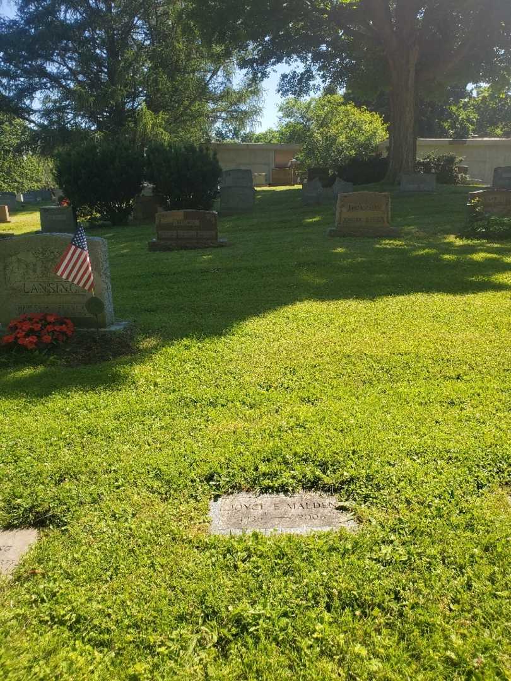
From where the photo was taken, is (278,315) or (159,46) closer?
(278,315)

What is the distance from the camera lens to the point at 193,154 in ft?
56.2

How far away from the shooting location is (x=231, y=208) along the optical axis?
19.2 m

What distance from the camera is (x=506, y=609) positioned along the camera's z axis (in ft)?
6.97

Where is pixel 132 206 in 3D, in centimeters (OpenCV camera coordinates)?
(-449, -488, 1830)

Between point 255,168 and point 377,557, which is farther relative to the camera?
point 255,168

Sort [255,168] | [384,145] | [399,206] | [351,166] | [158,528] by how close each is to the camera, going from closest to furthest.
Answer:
[158,528] < [399,206] < [351,166] < [384,145] < [255,168]

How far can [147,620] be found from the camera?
2123 mm

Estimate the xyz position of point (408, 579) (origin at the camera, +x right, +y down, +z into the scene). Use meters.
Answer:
(0.69, 1.08, 2.27)

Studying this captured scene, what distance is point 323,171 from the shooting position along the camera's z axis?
2848cm

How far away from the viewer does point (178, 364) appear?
16.0ft

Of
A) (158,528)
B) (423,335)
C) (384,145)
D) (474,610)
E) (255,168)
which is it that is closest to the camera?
(474,610)

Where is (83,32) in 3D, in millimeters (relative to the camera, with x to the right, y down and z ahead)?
(-10230, -18339, 29922)

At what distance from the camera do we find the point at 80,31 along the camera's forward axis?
1172 inches

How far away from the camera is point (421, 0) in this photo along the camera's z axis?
19188 millimetres

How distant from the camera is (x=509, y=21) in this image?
1869 centimetres

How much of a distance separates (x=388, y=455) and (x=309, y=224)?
12.3 m

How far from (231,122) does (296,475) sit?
36.7m

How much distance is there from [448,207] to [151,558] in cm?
1660

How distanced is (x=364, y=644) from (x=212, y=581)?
703 mm

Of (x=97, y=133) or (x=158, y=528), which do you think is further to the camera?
(x=97, y=133)

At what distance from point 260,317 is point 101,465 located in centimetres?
341

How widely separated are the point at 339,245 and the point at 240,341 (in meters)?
6.05
